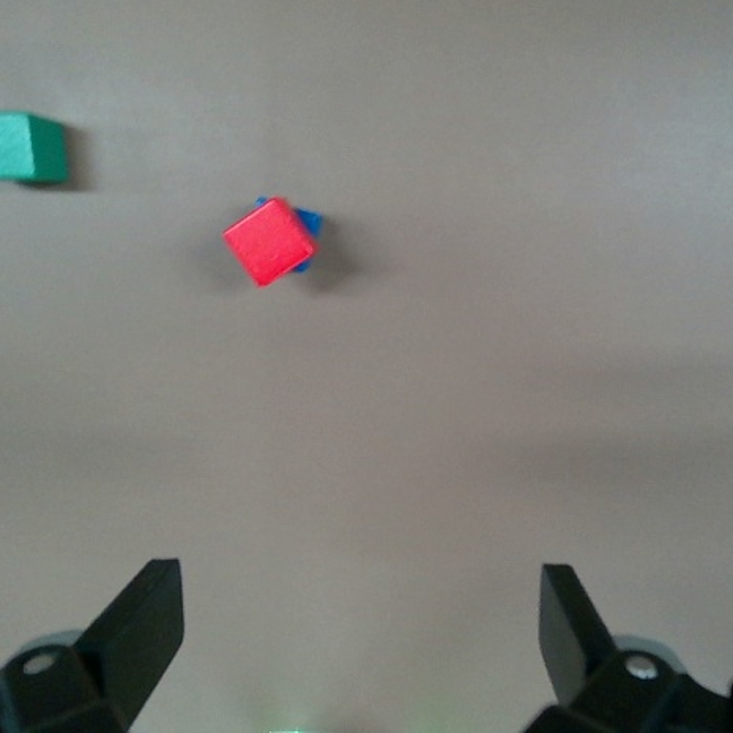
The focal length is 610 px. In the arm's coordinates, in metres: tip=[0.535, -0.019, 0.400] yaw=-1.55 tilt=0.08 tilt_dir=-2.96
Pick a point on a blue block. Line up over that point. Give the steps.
Blue block: pixel (311, 219)
Spot straight below the gripper: (385, 336)
Error right in the image ≈ -0.058 m
Error up in the image ≈ 0.105 m
Image right, in the arm's axes = (cos(yaw), sin(yaw)) = (cos(-1.55), sin(-1.55)) = (0.021, -1.000)
Image up, in the arm's axes = (-sin(yaw), cos(yaw)) = (1.000, 0.021)
Move = error right * image right + error up * image up = -0.058 * (0.021, -1.000) + 0.105 * (1.000, 0.021) = (0.104, 0.060) m
New position = tip + move = (0.535, -0.019) + (0.104, 0.060) = (0.639, 0.041) m
Length of the move = sqrt(0.104^2 + 0.060^2) = 0.120 m
Lined up already (within 0.02 m)? 0.120 >= 0.02, so no
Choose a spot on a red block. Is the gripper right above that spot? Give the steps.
Red block: pixel (268, 240)
Spot straight below the gripper: (385, 336)
Error right in the image ≈ -0.083 m
Error up in the image ≈ 0.090 m
Image right, in the arm's axes = (cos(yaw), sin(yaw)) = (cos(-1.55), sin(-1.55)) = (0.021, -1.000)
Image up, in the arm's axes = (-sin(yaw), cos(yaw)) = (1.000, 0.021)
Move = error right * image right + error up * image up = -0.083 * (0.021, -1.000) + 0.090 * (1.000, 0.021) = (0.088, 0.085) m
New position = tip + move = (0.535, -0.019) + (0.088, 0.085) = (0.623, 0.066) m
Length of the move = sqrt(0.088^2 + 0.085^2) = 0.122 m
Lined up (within 0.02 m)? 0.122 >= 0.02, so no
